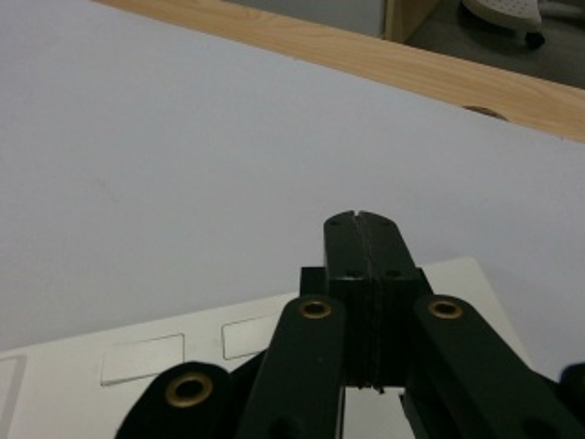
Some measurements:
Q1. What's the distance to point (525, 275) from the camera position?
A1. Approximately 18 centimeters.

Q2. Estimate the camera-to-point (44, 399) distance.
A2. Approximately 14 centimeters.

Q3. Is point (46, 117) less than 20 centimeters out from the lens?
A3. No.

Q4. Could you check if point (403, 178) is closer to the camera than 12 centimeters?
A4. No.

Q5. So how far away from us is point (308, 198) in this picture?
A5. Approximately 22 centimeters.

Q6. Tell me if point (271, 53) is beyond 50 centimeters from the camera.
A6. No.

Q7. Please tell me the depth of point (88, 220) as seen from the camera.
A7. Approximately 23 centimeters.

